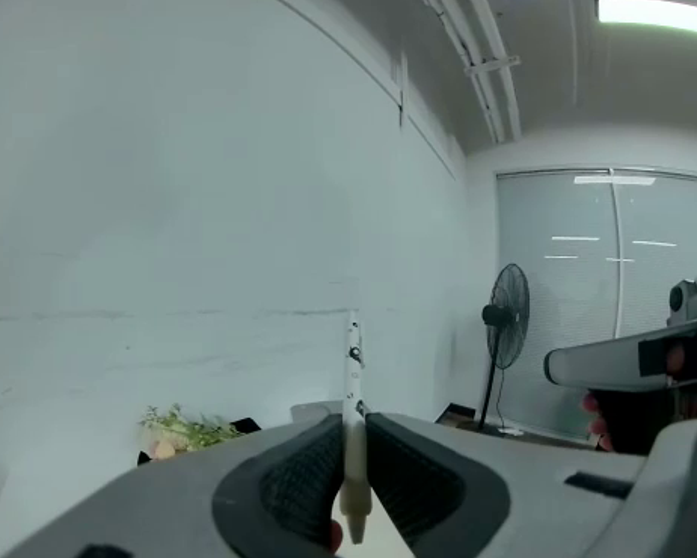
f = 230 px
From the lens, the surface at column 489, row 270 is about 192 centimeters away.
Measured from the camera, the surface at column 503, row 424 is 167 centimeters away.
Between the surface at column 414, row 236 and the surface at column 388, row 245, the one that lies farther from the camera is the surface at column 414, row 236.
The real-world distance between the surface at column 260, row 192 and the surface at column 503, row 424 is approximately 259 centimeters.
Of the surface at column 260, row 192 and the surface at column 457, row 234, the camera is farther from the surface at column 457, row 234.
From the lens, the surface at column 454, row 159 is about 183 centimeters away.
